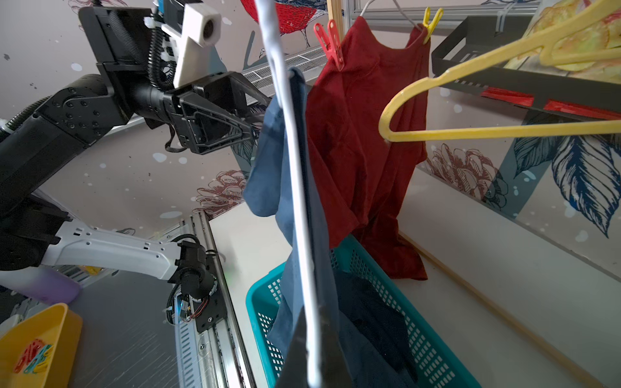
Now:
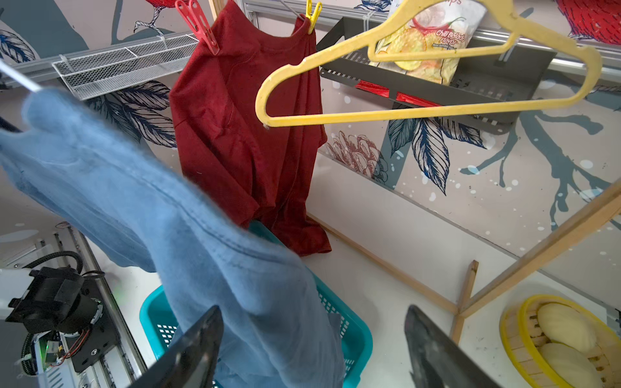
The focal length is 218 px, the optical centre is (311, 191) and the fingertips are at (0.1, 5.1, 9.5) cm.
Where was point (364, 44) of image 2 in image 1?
[537, 45]
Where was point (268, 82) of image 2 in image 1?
[400, 96]
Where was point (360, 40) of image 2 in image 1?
[532, 41]
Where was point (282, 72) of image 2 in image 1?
[418, 85]
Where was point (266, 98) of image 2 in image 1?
[393, 112]
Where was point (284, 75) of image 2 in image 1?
[419, 89]
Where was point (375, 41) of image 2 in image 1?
[556, 40]
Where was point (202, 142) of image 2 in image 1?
[319, 154]
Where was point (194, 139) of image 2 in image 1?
[314, 151]
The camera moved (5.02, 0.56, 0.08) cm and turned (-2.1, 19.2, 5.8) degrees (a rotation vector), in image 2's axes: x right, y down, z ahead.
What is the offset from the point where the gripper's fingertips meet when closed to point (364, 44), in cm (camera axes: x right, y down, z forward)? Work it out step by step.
Match in image 1: (537, 45)
Lens distortion: small
Corrected for the turn = (537, 45) rotated by (2.1, -19.2, -5.8) degrees = (413, 52)
Shift in x = 413 − 364 = 49 px
Pixels from centre = 413 − 311 = 102 px
Depth = (focal length × move right − pixels from centre × move ahead) ÷ shift = (218 × 5.02 − 102 × 0.08) ÷ 49 = (1094.36 − 8.16) ÷ 49 = 1086.2 ÷ 49 = 22.2 cm
Right of the camera ≈ 5.3 cm
Down from the camera ≈ -14.0 cm
From the fingertips = (right, down, depth) − fingertips = (5.3, -14.0, 22.2) − (0.1, 5.1, 9.5) = (5.2, -19.1, 12.7) cm
Would the fingertips close on that exact spot? no
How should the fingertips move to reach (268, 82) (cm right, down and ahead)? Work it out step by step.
Match in image 1: (400, 96)
Lens distortion: small
Corrected for the turn = (400, 96) rotated by (2.1, -19.2, -5.8) degrees = (314, 89)
Shift in x = 314 − 268 = 46 px
Pixels from centre = 314 − 311 = 3 px
Depth = (focal length × move right − pixels from centre × move ahead) ÷ shift = (218 × 5.02 − 3 × 0.08) ÷ 46 = (1094.36 − 0.24) ÷ 46 = 1094.12 ÷ 46 = 23.8 cm
Right of the camera ≈ -4.7 cm
Down from the camera ≈ -11.1 cm
From the fingertips = (right, down, depth) − fingertips = (-4.7, -11.1, 23.8) − (0.1, 5.1, 9.5) = (-4.8, -16.2, 14.3) cm
Would the fingertips close on that exact spot? no
